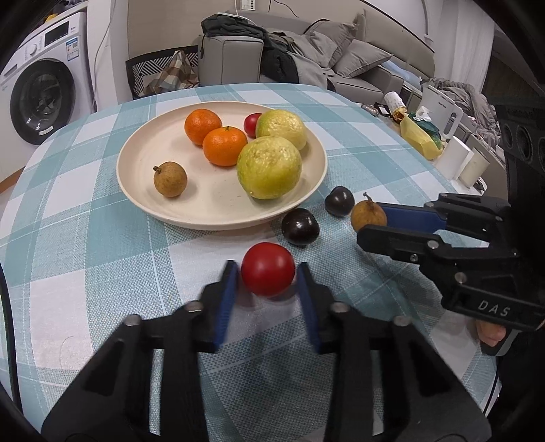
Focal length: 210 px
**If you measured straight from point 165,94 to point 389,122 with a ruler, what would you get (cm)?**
roughly 79.4 centimetres

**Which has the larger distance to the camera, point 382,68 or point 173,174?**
It's point 382,68.

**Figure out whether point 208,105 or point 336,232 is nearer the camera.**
Point 336,232 sits closer.

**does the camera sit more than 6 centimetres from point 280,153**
yes

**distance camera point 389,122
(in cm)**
Around 68.7 centimetres.

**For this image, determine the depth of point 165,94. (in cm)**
32.2 centimetres or so.

